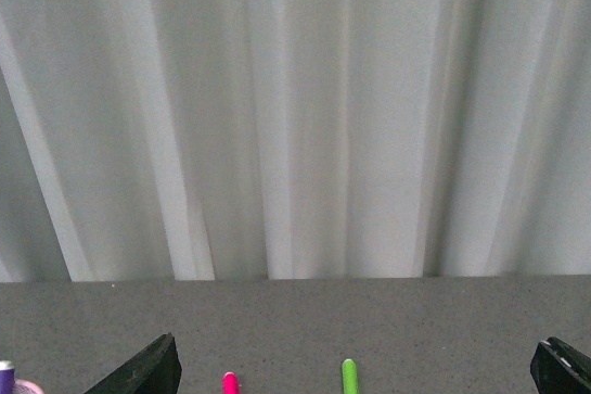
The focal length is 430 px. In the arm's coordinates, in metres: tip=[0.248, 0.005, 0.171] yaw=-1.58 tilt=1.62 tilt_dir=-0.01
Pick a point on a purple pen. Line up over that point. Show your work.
Purple pen: at (1, 385)
Going straight down, the gripper lands: below the image
Gap right in the image ≈ -0.222 m
Gap up in the image ≈ 0.133 m
Image right, in the arm's axes = (cos(yaw), sin(yaw)) = (cos(-1.58), sin(-1.58)) = (-0.009, -1.000)
Image up, in the arm's axes = (-sin(yaw), cos(yaw)) = (1.000, -0.009)
Move = gap right · image right + gap up · image up = -0.222 · (-0.009, -1.000) + 0.133 · (1.000, -0.009) = (0.135, 0.221) m
Goal = tip + move = (0.248, 0.005) + (0.135, 0.221) = (0.383, 0.226) m
Length of the move = √(0.135² + 0.221²) = 0.259 m
Lined up before the move (within 0.02 m)? 0.259 ≥ 0.02, so no
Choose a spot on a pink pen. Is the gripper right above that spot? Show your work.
Pink pen: at (230, 382)
Going straight down, the gripper lands: below the image
Gap right in the image ≈ -0.106 m
Gap up in the image ≈ 0.263 m
Image right, in the arm's axes = (cos(yaw), sin(yaw)) = (cos(-1.58), sin(-1.58)) = (-0.009, -1.000)
Image up, in the arm's axes = (-sin(yaw), cos(yaw)) = (1.000, -0.009)
Move = gap right · image right + gap up · image up = -0.106 · (-0.009, -1.000) + 0.263 · (1.000, -0.009) = (0.264, 0.104) m
Goal = tip + move = (0.248, 0.005) + (0.264, 0.104) = (0.512, 0.109) m
Length of the move = √(0.264² + 0.104²) = 0.284 m
Lined up (within 0.02 m)? 0.284 ≥ 0.02, so no
